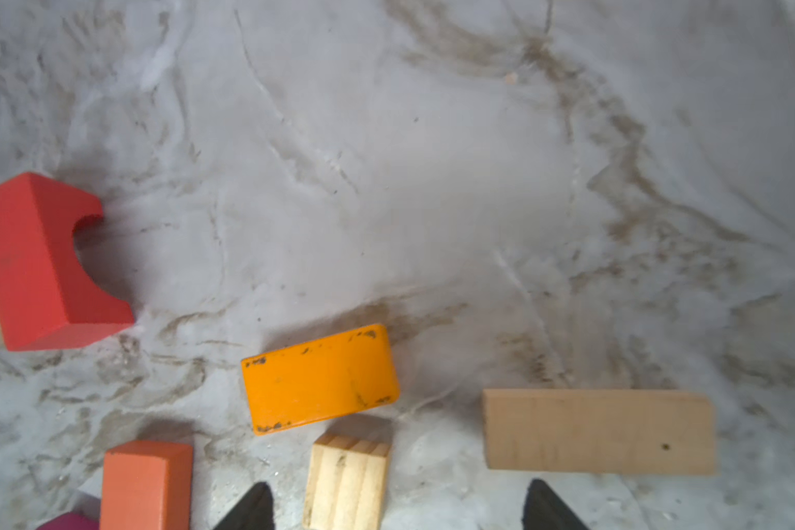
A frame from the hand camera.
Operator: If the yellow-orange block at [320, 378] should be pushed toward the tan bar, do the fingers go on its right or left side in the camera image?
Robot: left
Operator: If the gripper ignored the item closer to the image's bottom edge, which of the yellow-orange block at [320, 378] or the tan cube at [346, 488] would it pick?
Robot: the yellow-orange block
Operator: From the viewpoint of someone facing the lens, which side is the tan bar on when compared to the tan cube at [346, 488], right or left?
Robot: left
